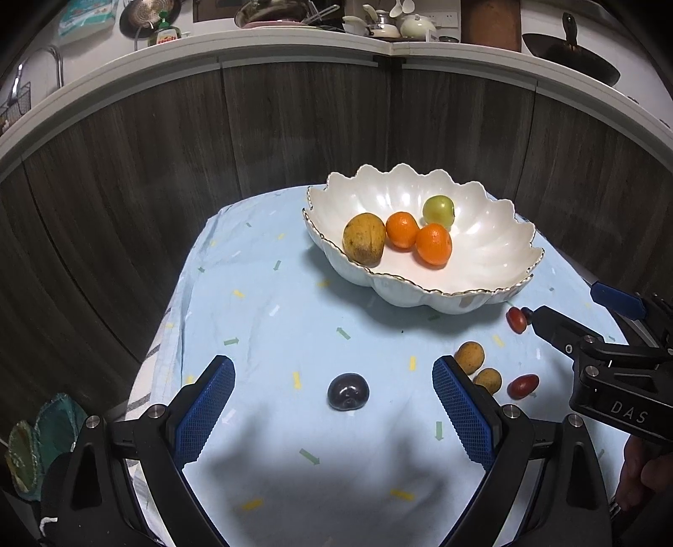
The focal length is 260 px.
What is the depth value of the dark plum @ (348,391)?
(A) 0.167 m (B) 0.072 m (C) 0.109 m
A

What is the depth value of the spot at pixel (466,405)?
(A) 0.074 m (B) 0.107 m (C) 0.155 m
A

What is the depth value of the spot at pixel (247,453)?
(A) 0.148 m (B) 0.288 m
A

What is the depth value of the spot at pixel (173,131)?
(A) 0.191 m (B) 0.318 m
B

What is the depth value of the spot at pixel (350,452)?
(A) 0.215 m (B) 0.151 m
B

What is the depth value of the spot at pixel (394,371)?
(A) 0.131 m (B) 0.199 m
B

